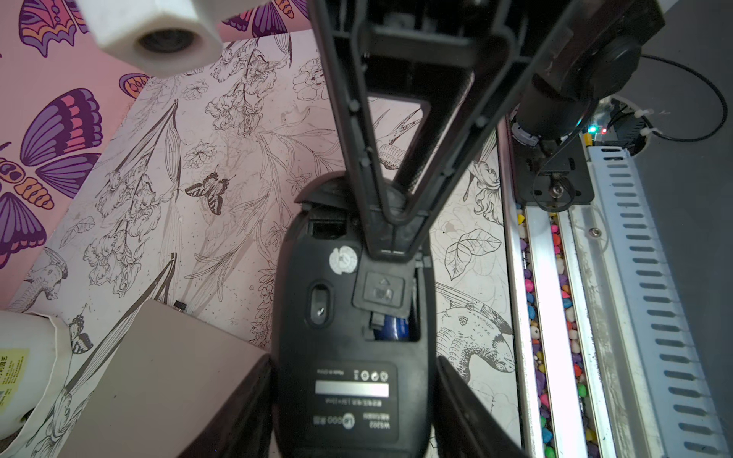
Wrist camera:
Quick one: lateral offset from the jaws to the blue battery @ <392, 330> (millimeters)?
right 12 millimeters
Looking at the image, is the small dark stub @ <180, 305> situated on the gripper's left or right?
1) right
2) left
2) left
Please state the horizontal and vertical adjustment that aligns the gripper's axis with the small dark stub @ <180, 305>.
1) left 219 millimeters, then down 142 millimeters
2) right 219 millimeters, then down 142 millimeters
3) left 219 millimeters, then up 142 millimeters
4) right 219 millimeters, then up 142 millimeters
1) left 219 millimeters, then down 142 millimeters
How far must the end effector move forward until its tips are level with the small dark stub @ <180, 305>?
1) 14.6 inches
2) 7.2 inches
2) 7.2 inches
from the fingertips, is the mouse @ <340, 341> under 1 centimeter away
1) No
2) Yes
1) No
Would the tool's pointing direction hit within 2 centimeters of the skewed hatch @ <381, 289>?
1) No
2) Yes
1) No
